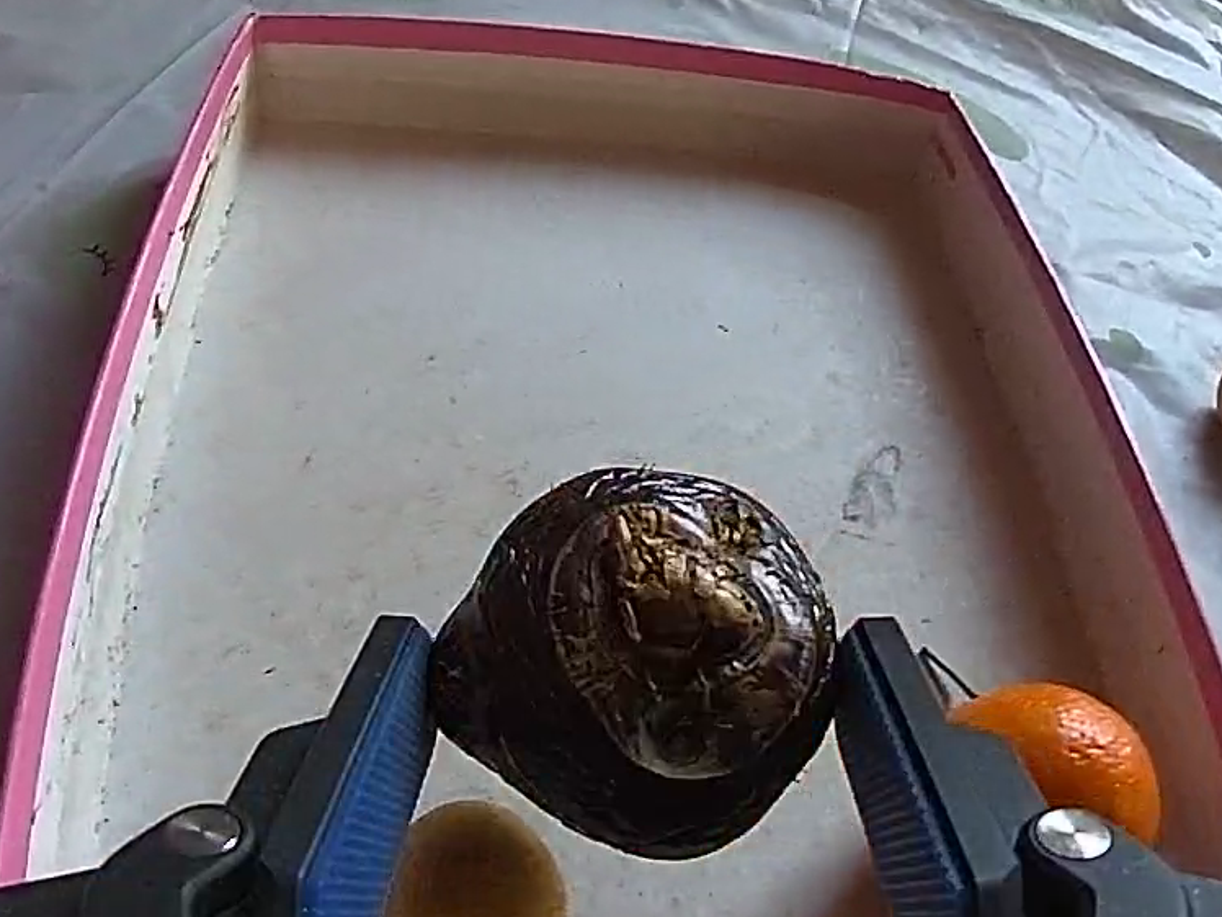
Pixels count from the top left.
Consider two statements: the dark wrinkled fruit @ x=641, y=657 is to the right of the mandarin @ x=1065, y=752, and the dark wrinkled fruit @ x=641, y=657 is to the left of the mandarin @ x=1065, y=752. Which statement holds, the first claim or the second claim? the second claim
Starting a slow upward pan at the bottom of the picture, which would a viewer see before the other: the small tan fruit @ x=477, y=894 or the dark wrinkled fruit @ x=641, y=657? the small tan fruit
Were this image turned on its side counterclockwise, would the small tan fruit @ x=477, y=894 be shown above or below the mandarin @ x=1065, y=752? below
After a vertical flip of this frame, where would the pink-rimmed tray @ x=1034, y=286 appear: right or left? right
